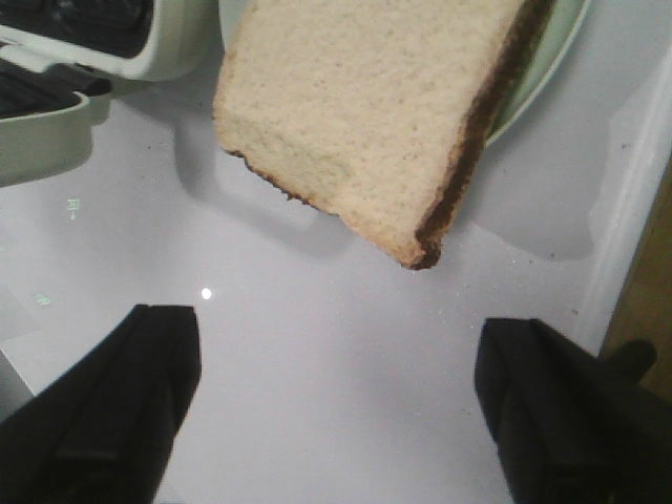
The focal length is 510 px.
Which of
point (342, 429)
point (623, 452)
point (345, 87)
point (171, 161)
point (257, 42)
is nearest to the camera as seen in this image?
point (623, 452)

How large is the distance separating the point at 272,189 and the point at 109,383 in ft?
0.700

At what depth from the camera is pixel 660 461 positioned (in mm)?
64

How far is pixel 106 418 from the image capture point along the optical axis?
0.074 meters

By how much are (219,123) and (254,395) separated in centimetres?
17.9

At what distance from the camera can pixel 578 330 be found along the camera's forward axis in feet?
0.617

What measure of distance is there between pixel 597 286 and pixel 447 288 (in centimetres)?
6.0

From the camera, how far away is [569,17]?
0.527 ft

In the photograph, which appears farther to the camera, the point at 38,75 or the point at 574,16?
the point at 38,75

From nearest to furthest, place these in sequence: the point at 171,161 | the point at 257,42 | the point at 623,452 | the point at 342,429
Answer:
the point at 623,452 → the point at 257,42 → the point at 342,429 → the point at 171,161

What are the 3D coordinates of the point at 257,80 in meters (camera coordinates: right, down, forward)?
(-0.036, -0.067, 0.233)

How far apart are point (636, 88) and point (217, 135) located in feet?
0.563

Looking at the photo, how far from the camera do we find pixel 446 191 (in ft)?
0.561

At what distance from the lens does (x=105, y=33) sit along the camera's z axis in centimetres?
28.0

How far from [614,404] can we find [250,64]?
20.7cm

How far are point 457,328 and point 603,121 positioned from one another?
0.100m

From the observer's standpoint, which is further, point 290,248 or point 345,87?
point 290,248

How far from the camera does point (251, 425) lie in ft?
1.113

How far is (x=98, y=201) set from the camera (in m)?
0.443

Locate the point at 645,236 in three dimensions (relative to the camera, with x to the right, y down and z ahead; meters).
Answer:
(0.100, 0.003, 0.169)

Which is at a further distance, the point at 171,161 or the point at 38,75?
the point at 171,161

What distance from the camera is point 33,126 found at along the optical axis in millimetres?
217

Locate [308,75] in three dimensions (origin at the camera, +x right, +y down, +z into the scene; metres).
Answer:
(-0.012, -0.064, 0.215)
